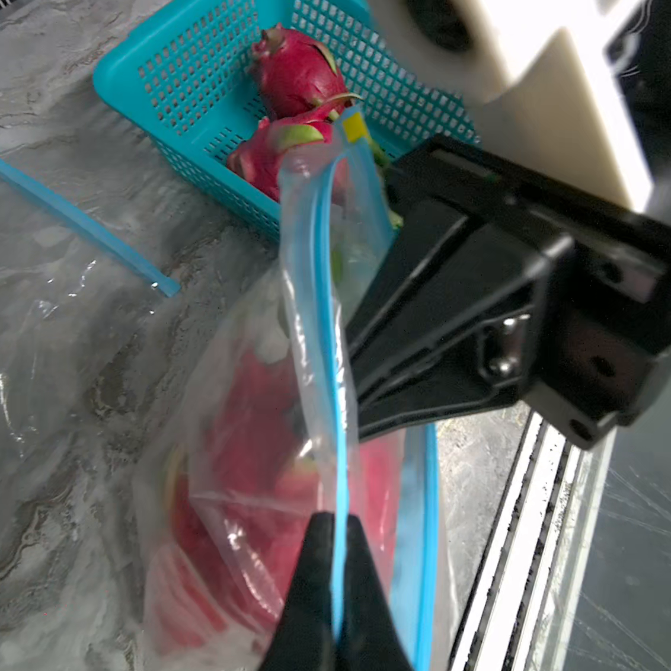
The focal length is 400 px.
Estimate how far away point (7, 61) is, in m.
0.43
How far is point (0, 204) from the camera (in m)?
0.37
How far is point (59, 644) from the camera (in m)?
0.28
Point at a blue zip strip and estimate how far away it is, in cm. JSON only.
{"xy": [63, 208], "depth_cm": 38.5}
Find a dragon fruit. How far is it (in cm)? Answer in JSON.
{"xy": [297, 75], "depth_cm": 39.7}
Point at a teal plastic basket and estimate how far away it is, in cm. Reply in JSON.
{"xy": [170, 77], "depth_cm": 37.9}
